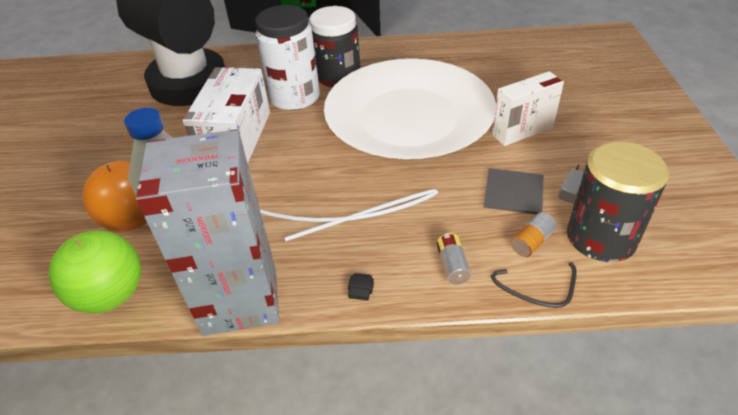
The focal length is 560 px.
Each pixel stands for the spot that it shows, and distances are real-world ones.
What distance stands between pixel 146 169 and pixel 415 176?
0.353m

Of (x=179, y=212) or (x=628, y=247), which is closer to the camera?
(x=179, y=212)

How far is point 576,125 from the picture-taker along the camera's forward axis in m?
0.757

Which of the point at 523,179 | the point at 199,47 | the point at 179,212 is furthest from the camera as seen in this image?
the point at 199,47

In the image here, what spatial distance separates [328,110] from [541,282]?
37.0cm

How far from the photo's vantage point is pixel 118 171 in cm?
61.7

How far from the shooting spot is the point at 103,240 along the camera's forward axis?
547 millimetres

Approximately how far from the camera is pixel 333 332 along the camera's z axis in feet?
1.808

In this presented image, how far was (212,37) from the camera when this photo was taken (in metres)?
2.265

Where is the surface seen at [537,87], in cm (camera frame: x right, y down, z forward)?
(21.1, -15.0, 69.6)

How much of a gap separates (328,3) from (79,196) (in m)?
1.922

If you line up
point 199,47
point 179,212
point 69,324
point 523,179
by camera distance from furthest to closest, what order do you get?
point 199,47 → point 523,179 → point 69,324 → point 179,212

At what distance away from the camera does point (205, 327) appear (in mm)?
540

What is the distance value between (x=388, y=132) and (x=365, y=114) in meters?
0.054

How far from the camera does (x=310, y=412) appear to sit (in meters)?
1.131

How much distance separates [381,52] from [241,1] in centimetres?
148.1

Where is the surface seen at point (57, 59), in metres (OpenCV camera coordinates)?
(-0.533, -0.253, 0.952)

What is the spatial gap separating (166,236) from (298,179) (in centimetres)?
27.6

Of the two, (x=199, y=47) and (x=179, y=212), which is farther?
(x=199, y=47)

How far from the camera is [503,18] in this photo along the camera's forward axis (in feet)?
7.422

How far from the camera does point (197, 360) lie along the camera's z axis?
1.228m

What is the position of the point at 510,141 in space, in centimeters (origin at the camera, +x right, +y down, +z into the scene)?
(18.6, -8.7, 73.2)
